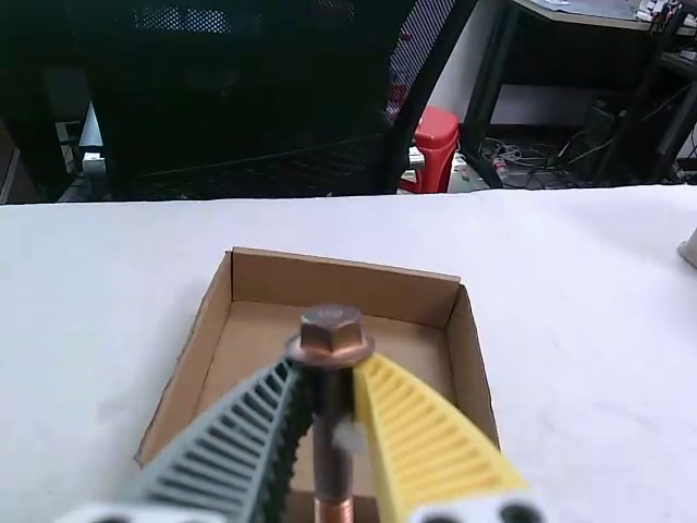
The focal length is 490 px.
* **pixel (35, 318) distance from viewpoint (millimetres):** 286
* **distance from camera to pixel (261, 24) (millimetres):** 545
* **distant one of pixel (452, 92), pixel (155, 404):** pixel (452, 92)
* **pixel (181, 347) depth (from camera) (millimetres):** 299
